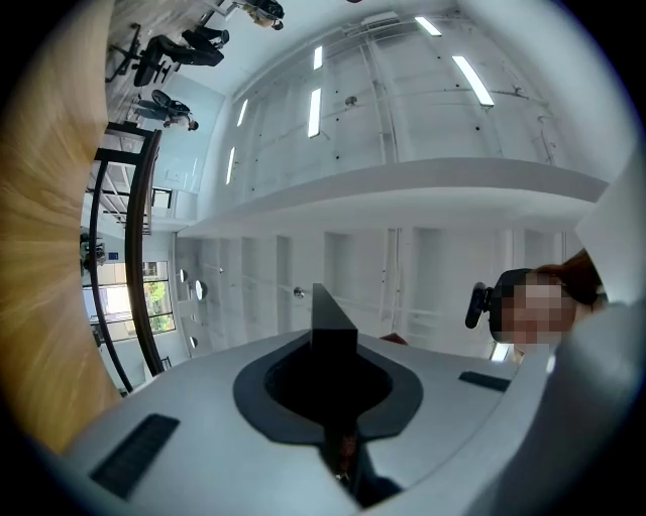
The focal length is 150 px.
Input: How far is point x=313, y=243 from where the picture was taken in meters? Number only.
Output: 3.32
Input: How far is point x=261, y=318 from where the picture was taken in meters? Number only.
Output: 4.29
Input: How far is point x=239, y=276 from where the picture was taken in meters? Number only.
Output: 4.62
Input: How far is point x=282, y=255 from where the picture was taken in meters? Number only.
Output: 3.81
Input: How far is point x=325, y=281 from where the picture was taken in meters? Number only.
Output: 2.98
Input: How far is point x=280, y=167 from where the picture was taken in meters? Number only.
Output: 3.88
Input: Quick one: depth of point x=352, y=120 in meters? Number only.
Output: 2.68
